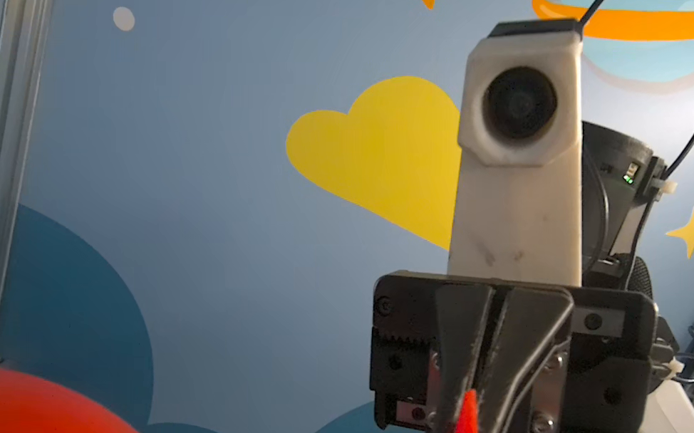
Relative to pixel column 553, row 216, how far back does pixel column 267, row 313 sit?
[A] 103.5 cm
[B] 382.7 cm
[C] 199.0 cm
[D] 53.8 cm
[D] 53.8 cm
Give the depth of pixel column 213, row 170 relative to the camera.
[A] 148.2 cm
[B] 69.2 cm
[B] 69.2 cm
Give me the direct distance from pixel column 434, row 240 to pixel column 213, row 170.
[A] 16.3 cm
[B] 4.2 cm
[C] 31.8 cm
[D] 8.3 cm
[C] 31.8 cm
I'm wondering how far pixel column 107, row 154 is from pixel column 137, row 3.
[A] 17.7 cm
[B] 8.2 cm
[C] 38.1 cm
[A] 17.7 cm
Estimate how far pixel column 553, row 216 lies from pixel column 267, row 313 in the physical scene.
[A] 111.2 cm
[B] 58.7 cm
[B] 58.7 cm
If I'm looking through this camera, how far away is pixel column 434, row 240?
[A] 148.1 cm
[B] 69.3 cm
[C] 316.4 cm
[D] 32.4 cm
[B] 69.3 cm
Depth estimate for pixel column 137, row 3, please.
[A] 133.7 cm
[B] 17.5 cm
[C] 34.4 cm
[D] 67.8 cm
[D] 67.8 cm
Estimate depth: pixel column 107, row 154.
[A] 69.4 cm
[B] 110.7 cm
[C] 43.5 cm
[A] 69.4 cm
